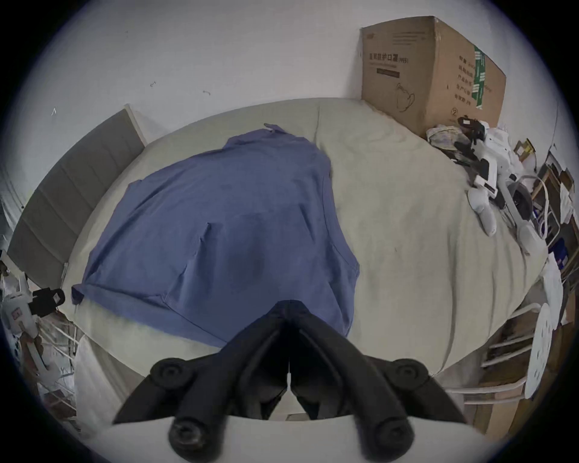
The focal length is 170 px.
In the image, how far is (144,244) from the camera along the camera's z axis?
0.255 m

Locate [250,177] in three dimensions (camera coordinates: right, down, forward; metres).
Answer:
(-0.078, -0.108, 0.323)

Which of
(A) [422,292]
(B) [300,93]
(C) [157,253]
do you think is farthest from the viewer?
(B) [300,93]

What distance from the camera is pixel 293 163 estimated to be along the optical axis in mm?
330

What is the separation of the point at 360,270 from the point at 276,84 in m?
1.049

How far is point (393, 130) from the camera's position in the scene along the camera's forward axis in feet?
1.463

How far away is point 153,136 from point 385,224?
4.719 feet

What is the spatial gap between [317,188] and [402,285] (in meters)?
0.199

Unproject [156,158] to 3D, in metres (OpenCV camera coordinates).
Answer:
(-0.576, -0.320, 0.555)

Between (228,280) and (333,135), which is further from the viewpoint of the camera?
(333,135)

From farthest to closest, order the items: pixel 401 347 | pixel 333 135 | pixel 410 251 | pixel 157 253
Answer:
pixel 333 135, pixel 157 253, pixel 410 251, pixel 401 347

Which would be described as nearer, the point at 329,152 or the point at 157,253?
the point at 157,253

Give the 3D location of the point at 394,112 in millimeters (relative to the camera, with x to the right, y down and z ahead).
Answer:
(461, -526, 538)

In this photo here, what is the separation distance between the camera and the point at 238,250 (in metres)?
0.230

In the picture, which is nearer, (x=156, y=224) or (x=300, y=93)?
(x=156, y=224)

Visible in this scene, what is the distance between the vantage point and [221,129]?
581 millimetres

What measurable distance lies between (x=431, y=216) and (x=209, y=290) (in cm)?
36.7

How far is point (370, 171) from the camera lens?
0.310 metres

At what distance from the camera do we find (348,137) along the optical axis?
40.9 centimetres

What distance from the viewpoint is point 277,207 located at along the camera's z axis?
26.9 cm

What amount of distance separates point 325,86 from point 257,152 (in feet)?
2.670

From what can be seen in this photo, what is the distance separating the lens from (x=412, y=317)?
0.494ft

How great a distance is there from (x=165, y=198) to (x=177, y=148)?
393 mm
